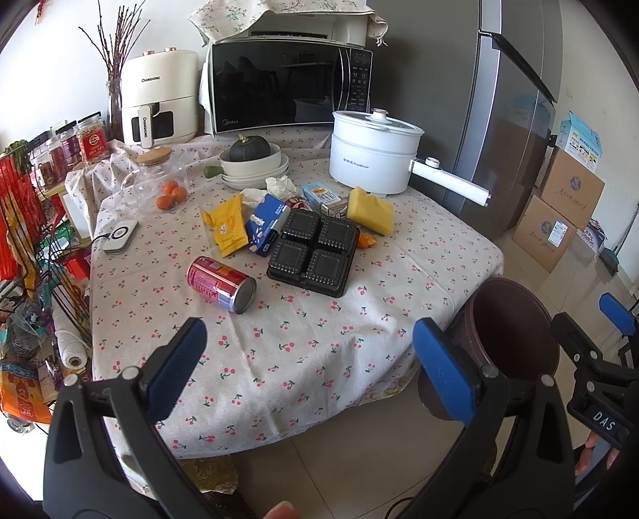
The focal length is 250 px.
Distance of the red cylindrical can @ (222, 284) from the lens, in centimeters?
About 28.3 cm
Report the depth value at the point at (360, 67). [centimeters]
About 54.5 cm
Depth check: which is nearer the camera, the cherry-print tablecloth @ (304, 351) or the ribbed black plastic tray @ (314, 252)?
The cherry-print tablecloth
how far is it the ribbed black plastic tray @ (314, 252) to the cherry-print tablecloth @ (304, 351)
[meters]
About 0.133 m
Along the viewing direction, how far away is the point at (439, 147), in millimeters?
About 633 mm
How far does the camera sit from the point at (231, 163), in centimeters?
About 50.8 cm
